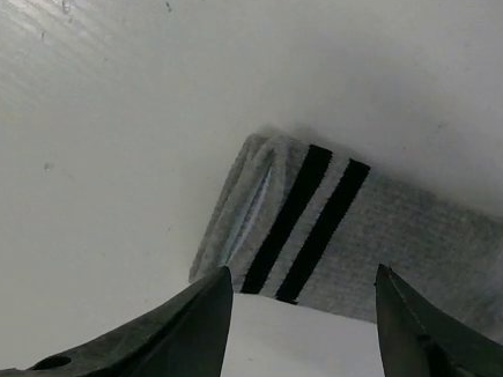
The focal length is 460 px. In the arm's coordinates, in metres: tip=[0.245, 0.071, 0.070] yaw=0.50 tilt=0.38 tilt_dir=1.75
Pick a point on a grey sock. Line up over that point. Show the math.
Grey sock: pixel (304, 226)
Going straight down, the gripper lands at: (291, 205)
Offset right in the picture ≈ 0.005 m
Offset up in the picture ≈ -0.012 m
Picture right, in the arm's axes = (cos(yaw), sin(yaw)) = (cos(0.50), sin(0.50)) = (0.878, 0.479)
Picture up, in the arm's axes = (-sin(yaw), cos(yaw)) = (-0.479, 0.878)
Move = offset right · picture right + offset up · picture up = 0.005 · (0.878, 0.479) + (-0.012) · (-0.479, 0.878) = (0.010, -0.008) m
Target = tip + move = (0.245, 0.071) + (0.010, -0.008) = (0.255, 0.063) m
Distance to move = √(0.010² + (-0.008)²) = 0.013 m
Lined up to begin with (within 0.02 m)? 0.013 < 0.02, so yes
